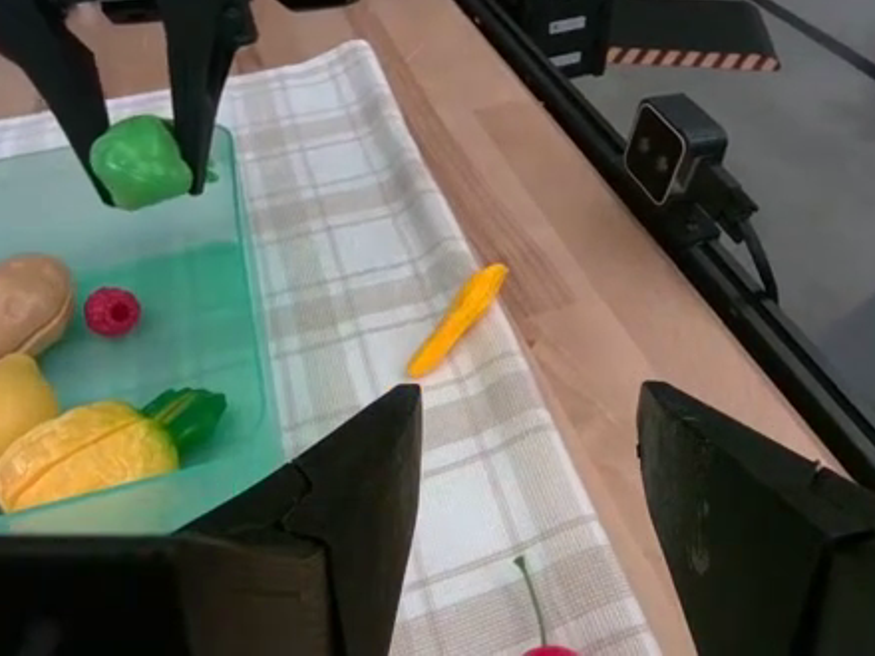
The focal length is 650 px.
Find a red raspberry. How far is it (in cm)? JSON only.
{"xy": [112, 309], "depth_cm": 29.3}
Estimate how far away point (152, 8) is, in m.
0.246
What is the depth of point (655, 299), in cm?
32.1
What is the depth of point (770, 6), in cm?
246.9
